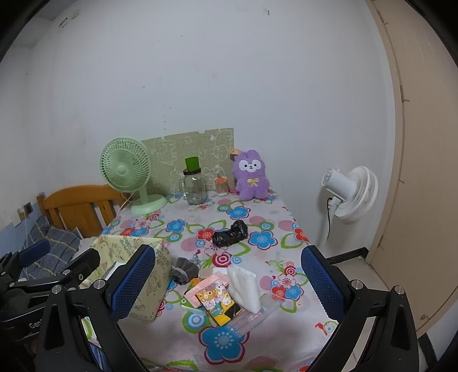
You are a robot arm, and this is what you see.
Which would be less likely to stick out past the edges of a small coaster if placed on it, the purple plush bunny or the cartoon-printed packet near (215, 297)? The cartoon-printed packet
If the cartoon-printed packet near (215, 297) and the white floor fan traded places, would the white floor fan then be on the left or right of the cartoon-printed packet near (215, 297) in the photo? Left
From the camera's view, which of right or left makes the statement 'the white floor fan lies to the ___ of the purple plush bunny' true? Right
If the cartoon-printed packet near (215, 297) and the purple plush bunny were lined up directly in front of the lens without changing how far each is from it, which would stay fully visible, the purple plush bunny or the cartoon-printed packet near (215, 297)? The cartoon-printed packet
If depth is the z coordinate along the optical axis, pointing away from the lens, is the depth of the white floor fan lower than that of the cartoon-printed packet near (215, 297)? No
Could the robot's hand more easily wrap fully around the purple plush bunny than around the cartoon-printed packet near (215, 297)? No
